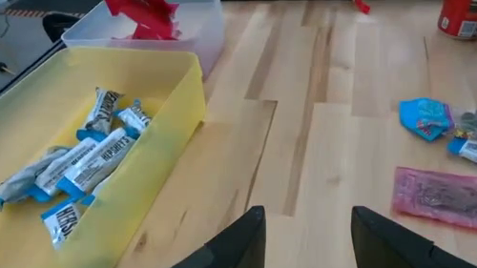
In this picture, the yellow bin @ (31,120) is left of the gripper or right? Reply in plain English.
The yellow bin lies to the gripper's left.
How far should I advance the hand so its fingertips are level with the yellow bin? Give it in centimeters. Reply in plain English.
Projected onto the approach axis, the distance from the fingertips to the yellow bin comes to 24.5 cm.
